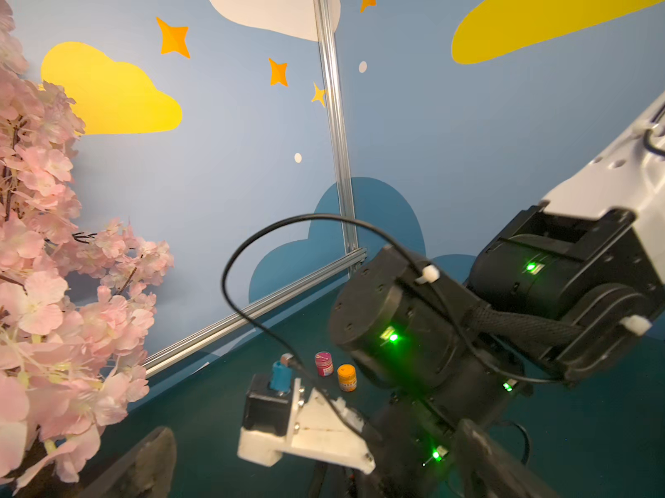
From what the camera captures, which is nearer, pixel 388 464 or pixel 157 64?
pixel 388 464

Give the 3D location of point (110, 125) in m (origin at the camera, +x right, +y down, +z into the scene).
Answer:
(-0.366, -0.188, 0.448)

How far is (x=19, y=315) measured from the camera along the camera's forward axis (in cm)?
15.4

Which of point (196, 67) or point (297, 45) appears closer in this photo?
point (196, 67)

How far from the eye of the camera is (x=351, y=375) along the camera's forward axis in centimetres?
47.5

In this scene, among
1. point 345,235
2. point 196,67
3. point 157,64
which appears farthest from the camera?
point 345,235

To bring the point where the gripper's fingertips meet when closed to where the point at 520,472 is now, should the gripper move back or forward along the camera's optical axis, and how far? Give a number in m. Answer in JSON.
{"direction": "back", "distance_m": 0.025}

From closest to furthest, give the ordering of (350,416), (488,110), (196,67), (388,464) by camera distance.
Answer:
(388,464), (350,416), (196,67), (488,110)

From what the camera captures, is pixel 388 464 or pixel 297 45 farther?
pixel 297 45

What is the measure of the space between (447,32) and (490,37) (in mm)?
85

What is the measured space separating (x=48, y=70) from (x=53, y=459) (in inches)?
19.91

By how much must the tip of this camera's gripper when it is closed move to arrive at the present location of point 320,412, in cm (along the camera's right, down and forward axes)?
(-0.1, 4.7, 9.2)

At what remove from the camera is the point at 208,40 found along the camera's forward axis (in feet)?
1.80

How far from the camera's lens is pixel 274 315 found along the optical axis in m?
0.71

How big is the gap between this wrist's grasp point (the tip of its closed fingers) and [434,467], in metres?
0.11

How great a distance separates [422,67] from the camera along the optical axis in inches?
25.98

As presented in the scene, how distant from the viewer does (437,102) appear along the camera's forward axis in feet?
2.16

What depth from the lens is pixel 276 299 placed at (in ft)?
2.28

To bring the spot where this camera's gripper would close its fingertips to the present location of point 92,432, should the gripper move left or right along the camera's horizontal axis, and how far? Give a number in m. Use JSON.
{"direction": "left", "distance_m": 0.129}

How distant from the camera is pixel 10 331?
0.471 ft

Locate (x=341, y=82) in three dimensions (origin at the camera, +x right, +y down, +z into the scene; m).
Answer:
(0.020, -0.419, 0.799)

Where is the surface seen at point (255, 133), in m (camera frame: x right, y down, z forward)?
(-0.180, -0.243, 0.646)

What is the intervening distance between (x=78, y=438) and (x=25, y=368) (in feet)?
0.15

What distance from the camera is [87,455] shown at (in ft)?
0.44

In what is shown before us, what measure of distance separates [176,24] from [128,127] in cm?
19.5

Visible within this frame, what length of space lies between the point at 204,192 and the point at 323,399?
1.674 ft

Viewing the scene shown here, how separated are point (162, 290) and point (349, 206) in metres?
0.56
